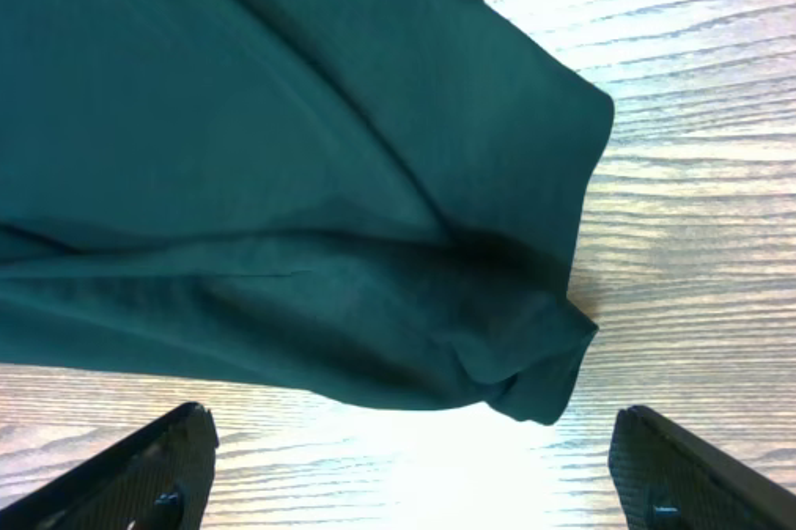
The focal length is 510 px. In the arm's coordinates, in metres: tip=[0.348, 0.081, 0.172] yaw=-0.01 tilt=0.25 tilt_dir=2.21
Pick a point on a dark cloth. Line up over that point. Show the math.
Dark cloth: at (257, 158)
Spot straight below the gripper: (467, 235)
Gap right in the picture: about -0.115 m
Gap up in the picture: about 0.039 m
Picture right, in the arm's axes = (cos(yaw), sin(yaw)) = (cos(-0.01), sin(-0.01)) = (1.000, -0.010)
Picture up, in the arm's axes = (-sin(yaw), cos(yaw)) = (0.010, 1.000)
Move = gap right * picture right + gap up * picture up = -0.115 * (1.000, -0.010) + 0.039 * (0.010, 1.000) = (-0.115, 0.040) m
Target = tip + move = (0.348, 0.081) + (-0.115, 0.040) = (0.233, 0.121) m
Length of the move = sqrt((-0.115)^2 + 0.040^2) = 0.122 m
Lined up to begin with (within 0.02 m)? 0.122 >= 0.02, so no
